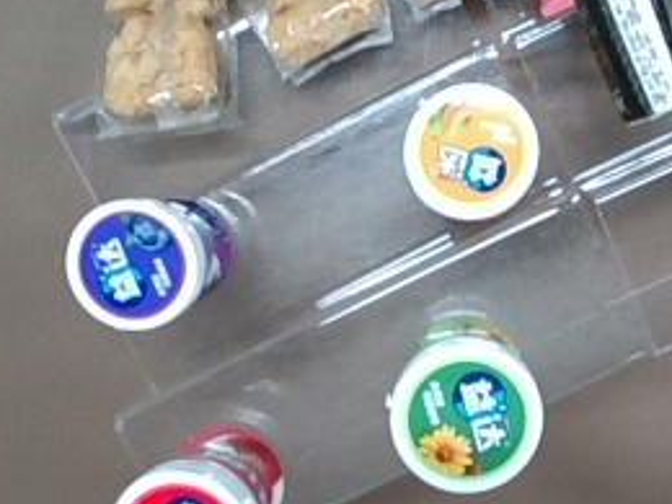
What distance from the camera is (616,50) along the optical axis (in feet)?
1.40

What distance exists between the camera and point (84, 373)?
0.61 m

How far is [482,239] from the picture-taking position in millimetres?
573

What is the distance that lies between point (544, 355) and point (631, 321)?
0.06 meters

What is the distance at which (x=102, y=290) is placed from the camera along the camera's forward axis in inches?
16.75

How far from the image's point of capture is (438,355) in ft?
1.15

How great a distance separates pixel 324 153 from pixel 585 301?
0.567 feet

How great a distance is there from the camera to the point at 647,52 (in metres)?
0.42

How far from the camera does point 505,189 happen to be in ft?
1.33

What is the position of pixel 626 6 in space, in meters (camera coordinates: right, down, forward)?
(0.123, -0.103, 0.420)

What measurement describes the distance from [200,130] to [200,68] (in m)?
0.06

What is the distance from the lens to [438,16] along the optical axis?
56.6 cm

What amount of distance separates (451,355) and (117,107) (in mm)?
269

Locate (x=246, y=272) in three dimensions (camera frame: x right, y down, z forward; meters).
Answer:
(-0.051, 0.013, 0.592)

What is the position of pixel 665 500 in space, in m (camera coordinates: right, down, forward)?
(0.197, 0.148, 0.570)

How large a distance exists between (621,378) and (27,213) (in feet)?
1.19

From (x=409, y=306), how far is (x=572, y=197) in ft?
0.37

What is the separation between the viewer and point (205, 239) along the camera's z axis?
1.492 ft
